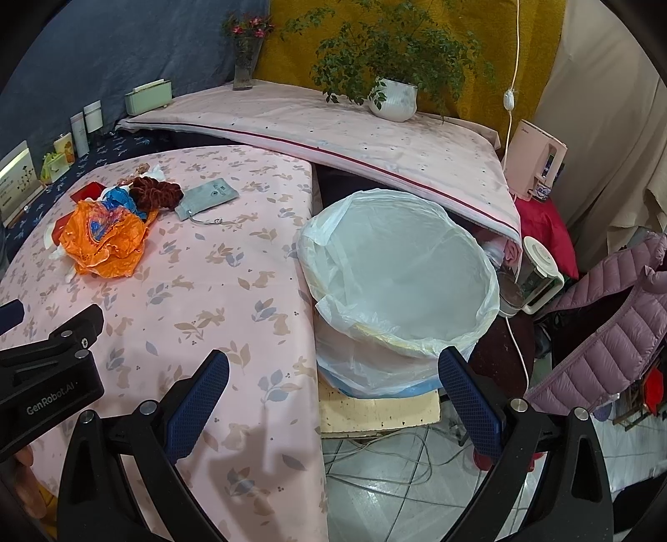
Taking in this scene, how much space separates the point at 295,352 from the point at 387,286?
0.297 m

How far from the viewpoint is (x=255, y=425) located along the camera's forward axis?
0.555ft

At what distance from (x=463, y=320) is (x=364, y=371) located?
0.549 ft

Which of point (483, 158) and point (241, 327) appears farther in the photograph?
point (483, 158)

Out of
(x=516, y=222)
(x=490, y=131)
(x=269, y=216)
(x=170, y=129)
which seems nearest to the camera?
(x=269, y=216)

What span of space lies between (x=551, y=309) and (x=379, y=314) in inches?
23.29

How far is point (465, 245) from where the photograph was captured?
342mm

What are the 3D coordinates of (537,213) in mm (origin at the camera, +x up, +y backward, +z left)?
(205, -595, -624)

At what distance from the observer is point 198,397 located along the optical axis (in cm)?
7.8

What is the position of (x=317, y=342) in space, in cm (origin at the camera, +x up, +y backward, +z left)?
(-6.3, -26.0, 1.8)

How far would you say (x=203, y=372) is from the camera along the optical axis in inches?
3.34

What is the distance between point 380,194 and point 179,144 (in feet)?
2.619

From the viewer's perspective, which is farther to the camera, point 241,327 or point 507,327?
point 507,327

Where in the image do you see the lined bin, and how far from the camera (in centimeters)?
[399, 271], 45.0 centimeters

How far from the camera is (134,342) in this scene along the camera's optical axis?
7.46 inches

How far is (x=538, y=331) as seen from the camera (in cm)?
83.4

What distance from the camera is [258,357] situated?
8.14 inches

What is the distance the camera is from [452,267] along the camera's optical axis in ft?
1.223
